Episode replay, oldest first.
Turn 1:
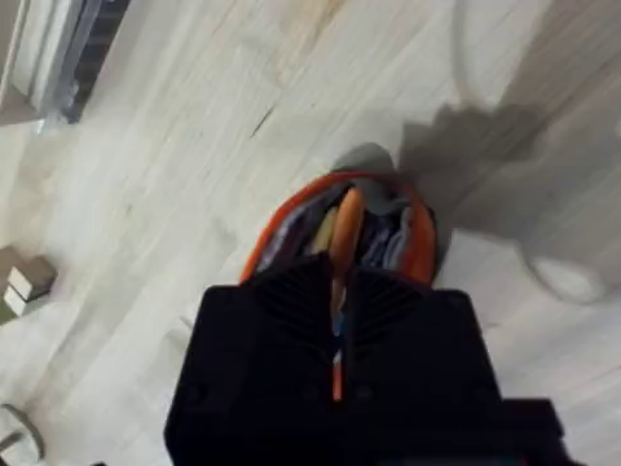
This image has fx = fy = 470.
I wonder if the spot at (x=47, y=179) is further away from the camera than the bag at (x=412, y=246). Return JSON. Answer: {"answer": true}
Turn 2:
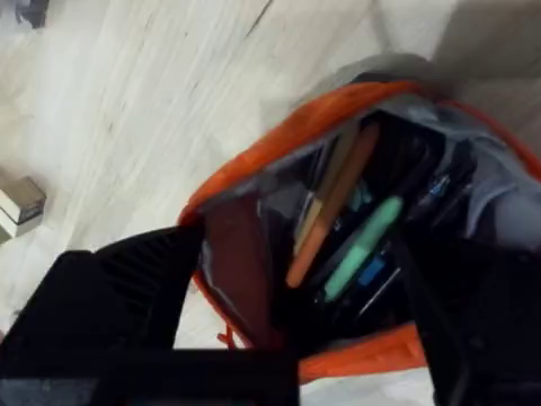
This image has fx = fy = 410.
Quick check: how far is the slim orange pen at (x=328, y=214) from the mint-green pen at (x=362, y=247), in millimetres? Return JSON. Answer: {"answer_mm": 26}
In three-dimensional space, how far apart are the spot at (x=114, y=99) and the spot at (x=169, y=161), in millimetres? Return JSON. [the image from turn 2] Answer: {"answer_mm": 63}
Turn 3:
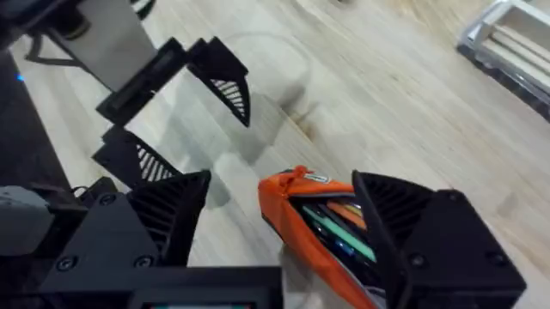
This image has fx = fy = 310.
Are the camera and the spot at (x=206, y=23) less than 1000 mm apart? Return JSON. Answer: {"answer": true}
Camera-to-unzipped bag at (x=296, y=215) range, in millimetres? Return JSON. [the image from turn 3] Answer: {"answer_mm": 332}
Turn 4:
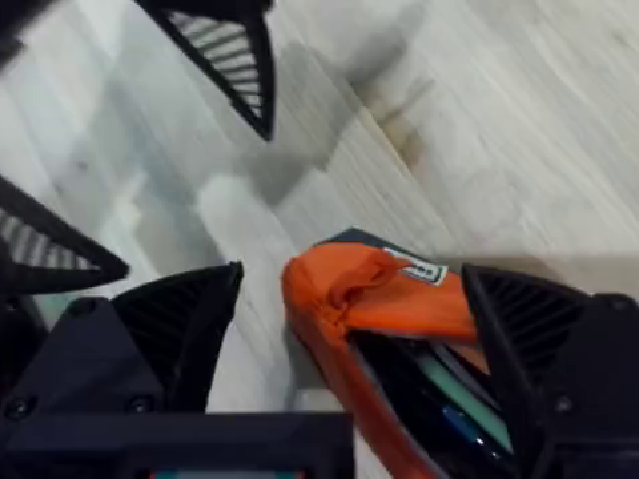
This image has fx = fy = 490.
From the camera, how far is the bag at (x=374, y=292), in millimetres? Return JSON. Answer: {"answer_mm": 232}
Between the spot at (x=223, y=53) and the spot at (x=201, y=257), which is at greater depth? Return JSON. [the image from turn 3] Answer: {"answer": "spot at (x=201, y=257)"}
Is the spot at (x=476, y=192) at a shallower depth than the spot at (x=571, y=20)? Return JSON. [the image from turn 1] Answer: {"answer": false}
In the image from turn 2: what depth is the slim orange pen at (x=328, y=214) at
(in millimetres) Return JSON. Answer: {"answer_mm": 230}
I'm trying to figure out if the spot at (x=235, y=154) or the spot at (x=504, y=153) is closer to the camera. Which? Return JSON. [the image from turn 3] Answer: {"answer": "spot at (x=504, y=153)"}
